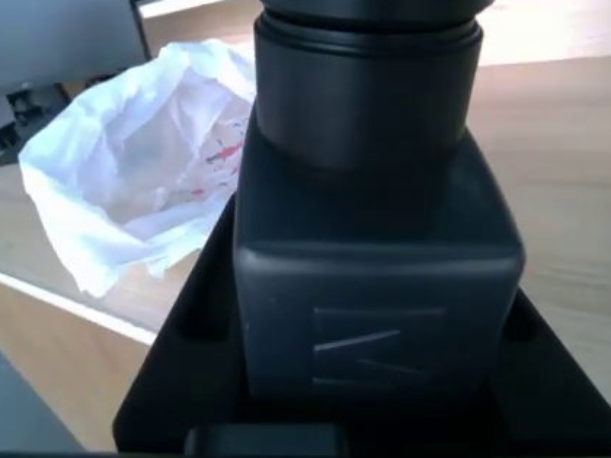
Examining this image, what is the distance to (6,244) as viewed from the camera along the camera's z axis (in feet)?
1.871

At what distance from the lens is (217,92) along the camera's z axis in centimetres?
58.9

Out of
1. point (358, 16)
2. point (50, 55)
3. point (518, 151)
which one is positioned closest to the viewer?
point (358, 16)

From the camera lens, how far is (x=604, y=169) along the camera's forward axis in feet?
1.218

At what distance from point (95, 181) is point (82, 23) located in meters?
0.443

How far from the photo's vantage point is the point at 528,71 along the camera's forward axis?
559mm

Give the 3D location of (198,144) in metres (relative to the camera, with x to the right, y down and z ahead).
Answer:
(-0.143, -0.112, 0.633)

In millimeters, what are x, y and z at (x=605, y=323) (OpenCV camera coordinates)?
(167, 53, 266)

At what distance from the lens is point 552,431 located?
2.65 inches

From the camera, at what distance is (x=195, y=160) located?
2.026ft

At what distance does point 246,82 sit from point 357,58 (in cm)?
51.9

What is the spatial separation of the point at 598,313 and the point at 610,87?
1.007ft

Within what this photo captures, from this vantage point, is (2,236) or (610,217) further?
(2,236)

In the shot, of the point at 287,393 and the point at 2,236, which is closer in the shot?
the point at 287,393

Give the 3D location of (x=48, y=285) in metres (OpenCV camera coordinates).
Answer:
(-0.243, 0.054, 0.451)

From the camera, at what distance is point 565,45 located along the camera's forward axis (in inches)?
21.68

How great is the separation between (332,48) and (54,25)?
2.987 feet

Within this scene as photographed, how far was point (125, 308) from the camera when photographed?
39.2 cm

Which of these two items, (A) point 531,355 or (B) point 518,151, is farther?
(B) point 518,151

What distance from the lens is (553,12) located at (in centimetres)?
53.7

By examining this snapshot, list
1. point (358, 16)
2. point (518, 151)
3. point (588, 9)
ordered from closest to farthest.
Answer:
1. point (358, 16)
2. point (518, 151)
3. point (588, 9)

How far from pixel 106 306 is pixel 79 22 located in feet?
1.942

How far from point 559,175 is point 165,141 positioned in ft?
1.445
